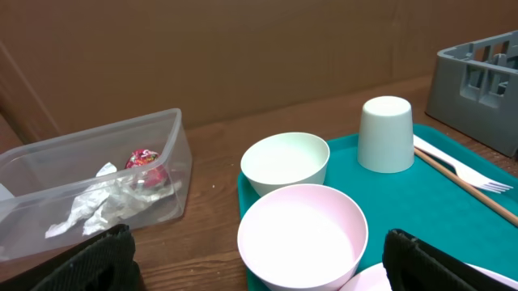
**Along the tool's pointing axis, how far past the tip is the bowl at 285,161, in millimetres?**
Roughly 281 millimetres.

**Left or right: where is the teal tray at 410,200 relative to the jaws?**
From what I can see, right.

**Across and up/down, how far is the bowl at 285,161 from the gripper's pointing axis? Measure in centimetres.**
It's 3.9 centimetres right and 12.5 centimetres down in the gripper's frame.

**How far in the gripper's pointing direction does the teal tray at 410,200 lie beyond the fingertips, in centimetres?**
Something like 17.3 centimetres.

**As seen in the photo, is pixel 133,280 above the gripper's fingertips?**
No.

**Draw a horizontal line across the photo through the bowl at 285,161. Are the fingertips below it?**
Yes.

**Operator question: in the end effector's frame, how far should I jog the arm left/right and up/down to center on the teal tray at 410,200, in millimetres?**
Move 175 millimetres right and 117 millimetres down.

